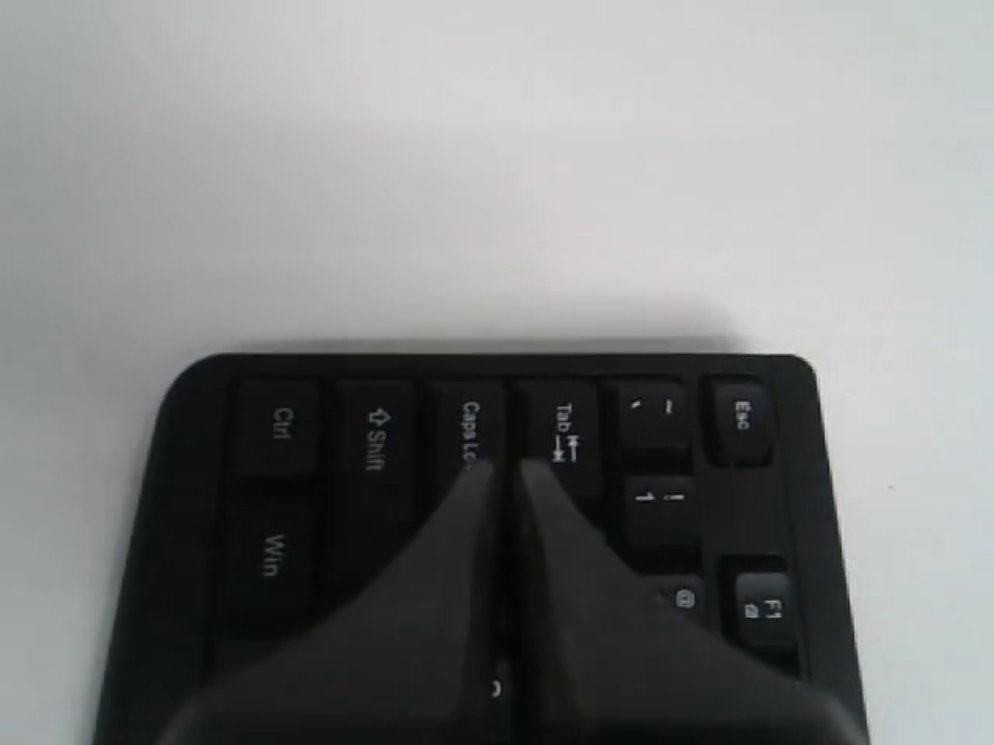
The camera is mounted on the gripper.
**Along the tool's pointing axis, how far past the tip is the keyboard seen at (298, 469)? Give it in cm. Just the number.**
3.0

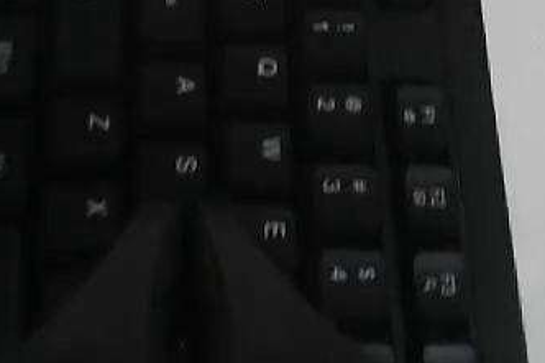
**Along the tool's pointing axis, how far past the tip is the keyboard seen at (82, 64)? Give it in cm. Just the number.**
6.6

